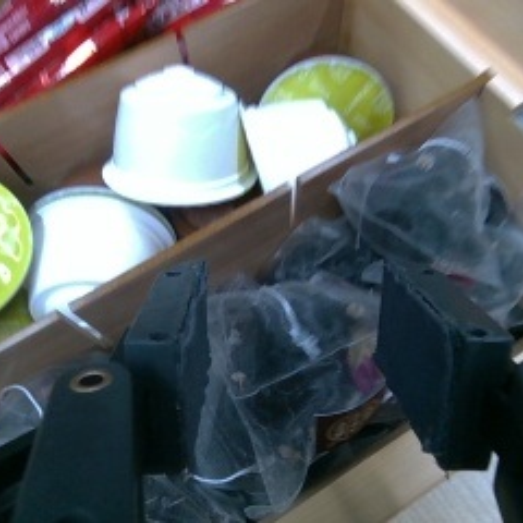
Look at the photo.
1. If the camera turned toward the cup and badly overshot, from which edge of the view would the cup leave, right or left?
Right.
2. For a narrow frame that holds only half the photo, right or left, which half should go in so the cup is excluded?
Right.
